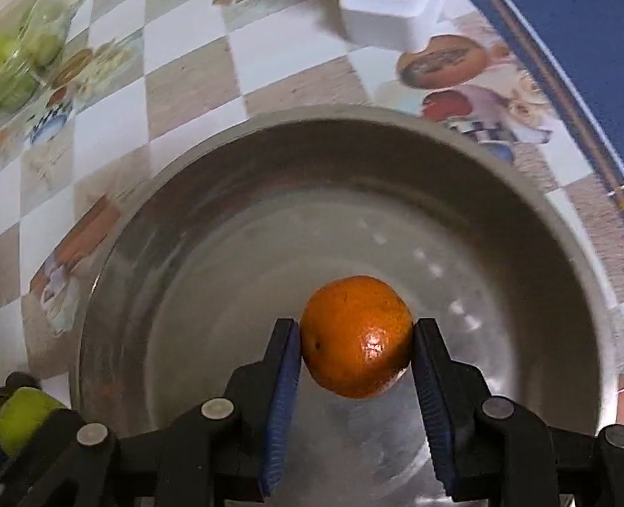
Give the depth of the bowl at pixel column 217, row 191 relative to the camera. Give it in inches. 7.8 inches
From where this photo was taken, how far away is the spot at pixel column 106, row 364? Give it in inches. 7.3 inches
Which object has the greater depth, the orange at pixel column 357, row 336 or the spot at pixel column 528, row 101? The spot at pixel column 528, row 101
